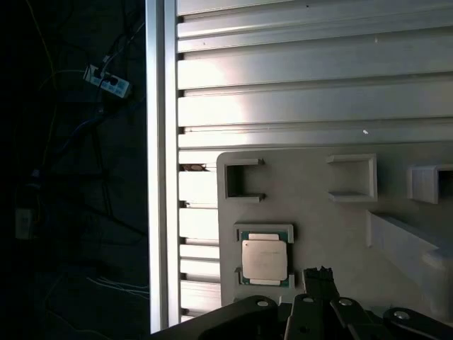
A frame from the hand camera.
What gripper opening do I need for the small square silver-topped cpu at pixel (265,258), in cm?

~4.2 centimetres

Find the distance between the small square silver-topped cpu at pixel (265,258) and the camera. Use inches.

~10.4 inches

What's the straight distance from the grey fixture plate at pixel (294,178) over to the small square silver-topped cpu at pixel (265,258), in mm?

~81 millimetres

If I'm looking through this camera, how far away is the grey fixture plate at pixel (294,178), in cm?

~26.9 centimetres

